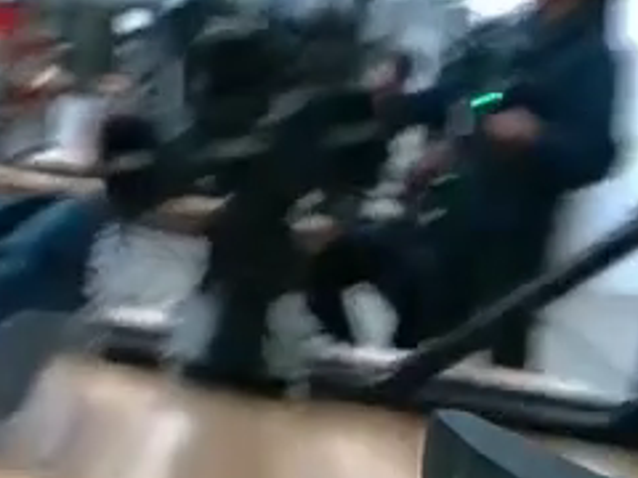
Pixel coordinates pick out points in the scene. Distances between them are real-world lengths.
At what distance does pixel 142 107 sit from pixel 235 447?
0.26 metres

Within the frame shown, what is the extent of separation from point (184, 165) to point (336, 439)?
0.863 ft

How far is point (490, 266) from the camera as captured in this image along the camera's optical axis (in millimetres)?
2305

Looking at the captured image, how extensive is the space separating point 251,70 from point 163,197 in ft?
0.34

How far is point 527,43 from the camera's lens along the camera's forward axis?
90.32 inches

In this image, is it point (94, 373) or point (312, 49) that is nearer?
point (312, 49)

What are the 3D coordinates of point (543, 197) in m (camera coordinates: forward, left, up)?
(2.269, -0.531, 0.095)

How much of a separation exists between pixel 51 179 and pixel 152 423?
1.24 meters

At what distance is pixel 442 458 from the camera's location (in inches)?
4.24

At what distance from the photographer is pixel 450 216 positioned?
2.29 meters

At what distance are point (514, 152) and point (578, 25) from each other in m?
0.36

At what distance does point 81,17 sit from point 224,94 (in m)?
4.33

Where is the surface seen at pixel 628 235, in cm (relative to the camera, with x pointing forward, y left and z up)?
(77.2, -24.8, 0.1)

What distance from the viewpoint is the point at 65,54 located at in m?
4.61

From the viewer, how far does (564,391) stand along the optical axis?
2.820ft

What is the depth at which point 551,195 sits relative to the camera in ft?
7.44

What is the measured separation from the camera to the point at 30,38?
15.032 ft

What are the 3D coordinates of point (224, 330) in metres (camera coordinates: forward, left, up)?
(0.758, 0.085, -0.081)

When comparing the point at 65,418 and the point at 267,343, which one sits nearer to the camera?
the point at 65,418

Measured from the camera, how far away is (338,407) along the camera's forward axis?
2.504 feet
